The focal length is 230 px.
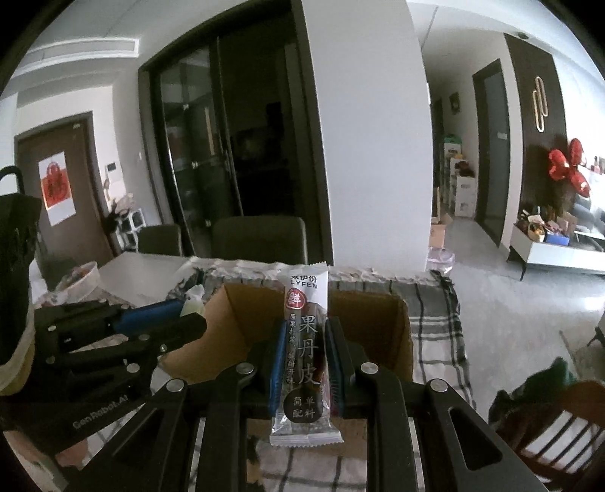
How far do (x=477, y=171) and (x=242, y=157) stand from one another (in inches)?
115.20

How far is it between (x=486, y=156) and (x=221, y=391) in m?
3.460

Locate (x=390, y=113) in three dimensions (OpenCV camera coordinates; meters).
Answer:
(0.427, -0.745, 0.954)

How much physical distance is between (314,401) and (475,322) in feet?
5.169

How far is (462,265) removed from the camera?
173.9 centimetres

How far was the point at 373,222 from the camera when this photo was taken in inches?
50.27

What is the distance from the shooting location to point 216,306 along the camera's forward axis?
11.09 inches

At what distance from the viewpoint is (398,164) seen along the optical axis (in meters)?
1.077

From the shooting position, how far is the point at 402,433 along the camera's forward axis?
0.045 meters

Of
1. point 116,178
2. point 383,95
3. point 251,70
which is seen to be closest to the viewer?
point 383,95

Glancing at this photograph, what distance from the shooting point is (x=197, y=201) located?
1.754 metres

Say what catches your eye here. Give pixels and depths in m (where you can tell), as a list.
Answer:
- box (382, 322): 0.254 m
- long snack bar (305, 348): 0.105 m
- bowl (79, 276)
- wooden chair (560, 428)

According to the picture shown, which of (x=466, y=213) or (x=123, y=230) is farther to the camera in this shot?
(x=466, y=213)

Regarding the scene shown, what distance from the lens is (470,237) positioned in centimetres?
218.8

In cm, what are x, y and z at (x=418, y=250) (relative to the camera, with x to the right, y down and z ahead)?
(66.3, -6.1, 127.2)

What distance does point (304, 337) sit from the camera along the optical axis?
109mm

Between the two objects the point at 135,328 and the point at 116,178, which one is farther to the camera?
the point at 116,178

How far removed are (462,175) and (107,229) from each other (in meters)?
4.428
